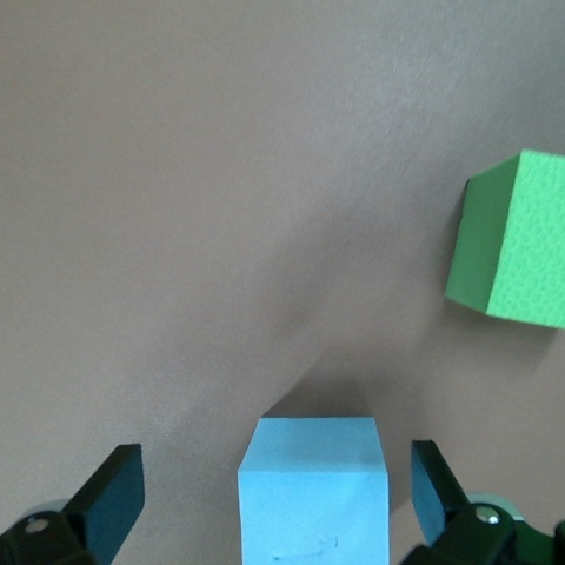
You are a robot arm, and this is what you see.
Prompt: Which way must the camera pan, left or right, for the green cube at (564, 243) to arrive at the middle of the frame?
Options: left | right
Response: right

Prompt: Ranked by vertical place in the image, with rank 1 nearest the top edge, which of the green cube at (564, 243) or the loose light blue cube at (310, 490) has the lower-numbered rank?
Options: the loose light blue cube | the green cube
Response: the green cube

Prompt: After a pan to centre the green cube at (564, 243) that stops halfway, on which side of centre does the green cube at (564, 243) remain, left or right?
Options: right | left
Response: right

